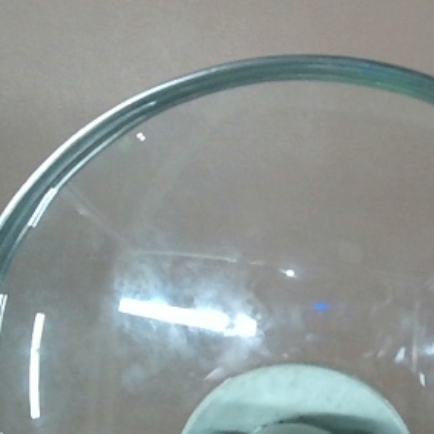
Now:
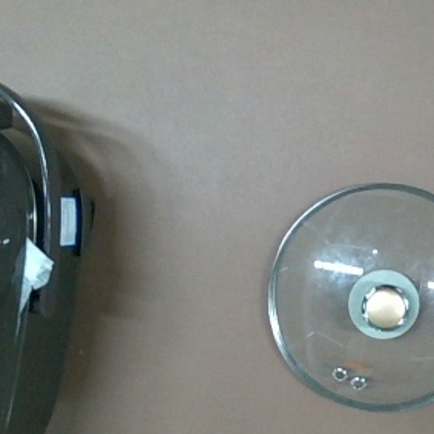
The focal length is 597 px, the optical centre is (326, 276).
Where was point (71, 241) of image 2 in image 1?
out of view
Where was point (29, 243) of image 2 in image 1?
out of view
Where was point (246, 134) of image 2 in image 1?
[31, 116]
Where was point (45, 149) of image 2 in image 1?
out of view
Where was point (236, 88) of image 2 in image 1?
[9, 56]
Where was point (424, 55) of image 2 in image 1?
out of view
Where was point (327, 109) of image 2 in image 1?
[125, 72]
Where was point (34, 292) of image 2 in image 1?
out of view
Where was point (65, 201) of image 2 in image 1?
out of view
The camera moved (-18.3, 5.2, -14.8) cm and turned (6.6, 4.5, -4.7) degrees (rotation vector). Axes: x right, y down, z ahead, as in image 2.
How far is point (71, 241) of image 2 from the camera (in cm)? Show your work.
In image 1: out of view, so can't triangulate
Estimated depth: about 54.7 cm
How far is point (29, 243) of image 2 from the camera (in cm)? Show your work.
In image 1: out of view, so can't triangulate
Estimated depth: about 47.6 cm
